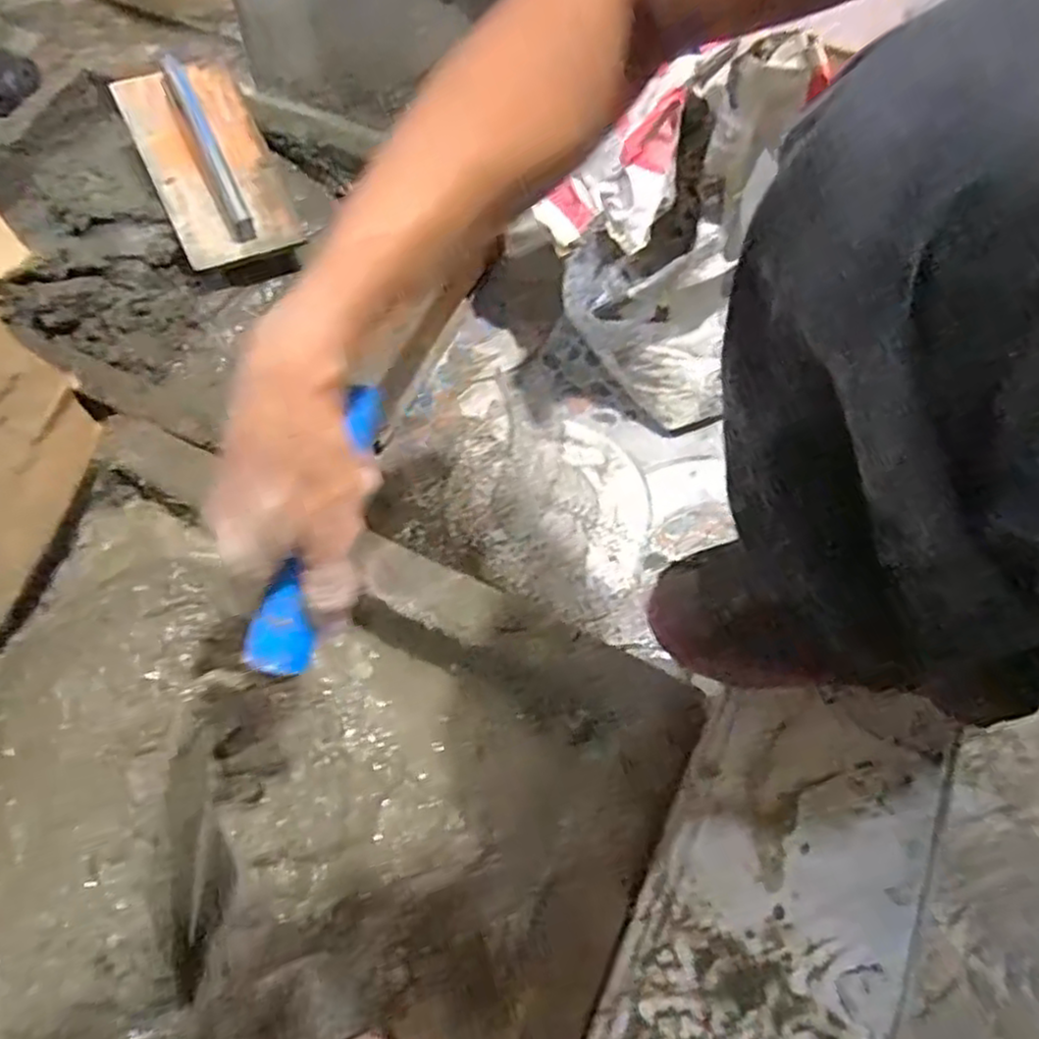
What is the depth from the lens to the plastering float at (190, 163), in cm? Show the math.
Opposite edges: (157, 69), (248, 263)
Physical span across the view ≈ 24.8 cm
Span in the image = √((248 − 157)² + (263 − 69)²) = 214 px
Focal length ≈ 710 px
Distance from the camera = focal length × physical span / span in the image = 710 × 24.8 / 214 = 82.3 cm
